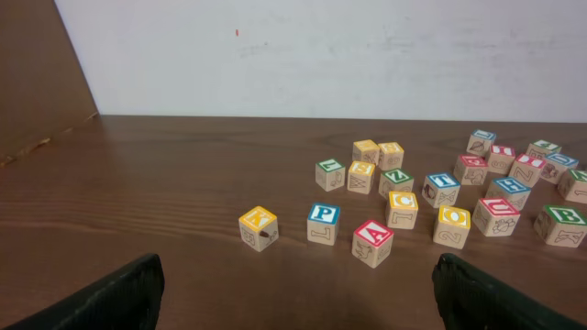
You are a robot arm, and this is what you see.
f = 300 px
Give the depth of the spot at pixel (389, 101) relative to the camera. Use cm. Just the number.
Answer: 58.8
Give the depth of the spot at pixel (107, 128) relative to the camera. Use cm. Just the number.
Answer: 61.1
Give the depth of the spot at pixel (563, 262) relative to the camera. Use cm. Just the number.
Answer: 29.2
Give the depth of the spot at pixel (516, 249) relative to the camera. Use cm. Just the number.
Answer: 30.7
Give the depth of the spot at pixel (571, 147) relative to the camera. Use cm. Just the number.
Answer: 48.6
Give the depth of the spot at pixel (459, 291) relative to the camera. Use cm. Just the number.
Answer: 7.7
